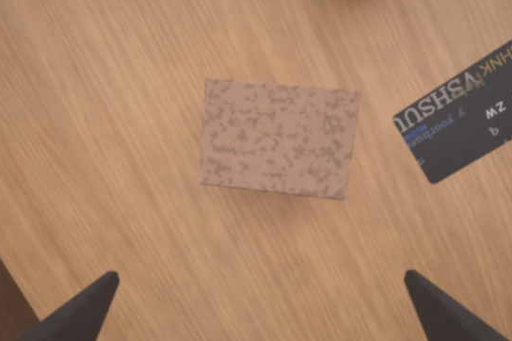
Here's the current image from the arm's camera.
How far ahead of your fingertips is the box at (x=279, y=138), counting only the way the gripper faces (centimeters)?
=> 5.2 centimeters
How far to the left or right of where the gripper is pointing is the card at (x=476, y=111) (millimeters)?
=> 137 millimeters to the right
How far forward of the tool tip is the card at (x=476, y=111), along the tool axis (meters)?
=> 0.111 meters
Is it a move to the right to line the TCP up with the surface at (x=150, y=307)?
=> No
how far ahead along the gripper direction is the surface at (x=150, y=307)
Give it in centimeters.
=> 9.1 centimeters
